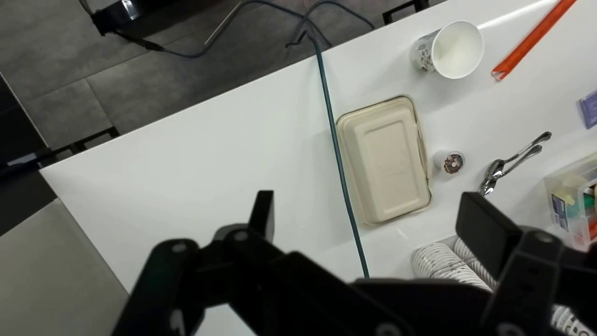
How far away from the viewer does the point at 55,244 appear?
57.1 cm

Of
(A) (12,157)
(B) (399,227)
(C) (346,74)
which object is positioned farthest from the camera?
(A) (12,157)

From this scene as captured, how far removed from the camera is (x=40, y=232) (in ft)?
1.812

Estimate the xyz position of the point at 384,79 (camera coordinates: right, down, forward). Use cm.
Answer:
(15.6, -16.9, 64.5)

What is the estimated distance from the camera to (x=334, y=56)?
2.038ft

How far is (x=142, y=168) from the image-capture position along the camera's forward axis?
2.070ft

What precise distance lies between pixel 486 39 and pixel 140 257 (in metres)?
0.791

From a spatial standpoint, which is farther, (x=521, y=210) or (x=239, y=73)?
(x=239, y=73)

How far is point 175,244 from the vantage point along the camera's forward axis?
0.350 ft

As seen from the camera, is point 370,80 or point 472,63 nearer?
point 472,63

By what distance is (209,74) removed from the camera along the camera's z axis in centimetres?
140.2

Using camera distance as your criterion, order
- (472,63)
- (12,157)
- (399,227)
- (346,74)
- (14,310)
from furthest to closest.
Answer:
(12,157), (399,227), (346,74), (472,63), (14,310)

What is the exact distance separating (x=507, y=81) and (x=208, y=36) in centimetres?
109.4

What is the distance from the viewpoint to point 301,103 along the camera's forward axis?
0.634 m

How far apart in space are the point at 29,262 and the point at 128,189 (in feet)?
0.602

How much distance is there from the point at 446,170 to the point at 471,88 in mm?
170

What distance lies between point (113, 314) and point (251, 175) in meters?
0.360

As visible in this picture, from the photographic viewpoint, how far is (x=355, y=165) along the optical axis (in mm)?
618

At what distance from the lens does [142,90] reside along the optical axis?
1.384 meters

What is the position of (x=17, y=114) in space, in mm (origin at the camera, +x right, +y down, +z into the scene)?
(-1107, -213, 1336)

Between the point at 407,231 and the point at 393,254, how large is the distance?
61 millimetres

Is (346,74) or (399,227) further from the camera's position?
(399,227)

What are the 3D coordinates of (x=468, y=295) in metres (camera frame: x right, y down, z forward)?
(0.045, 0.034, 0.091)
